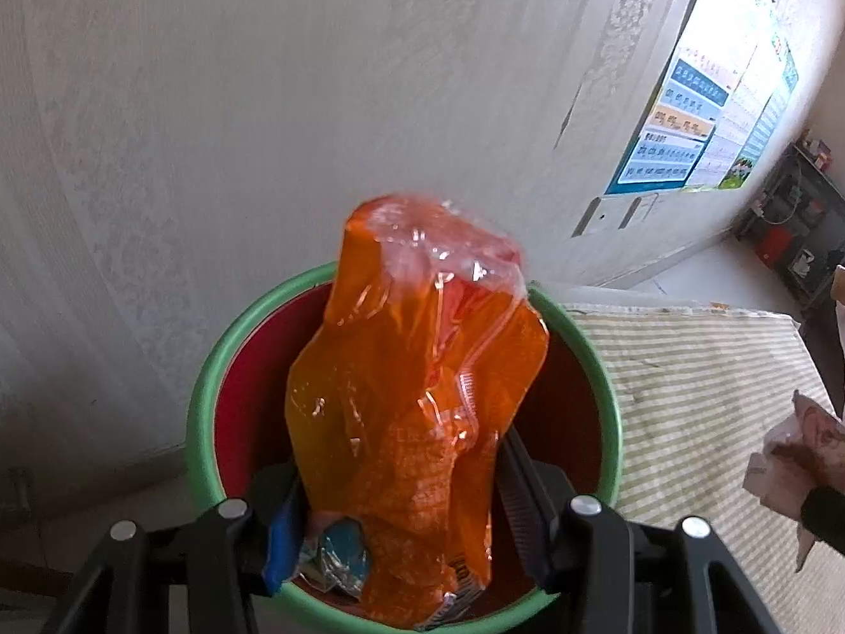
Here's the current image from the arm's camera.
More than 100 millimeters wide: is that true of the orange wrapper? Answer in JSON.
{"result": false}

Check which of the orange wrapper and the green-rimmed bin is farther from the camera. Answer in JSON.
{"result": "green-rimmed bin"}

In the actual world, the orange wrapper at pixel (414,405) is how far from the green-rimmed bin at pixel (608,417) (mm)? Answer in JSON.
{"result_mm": 182}

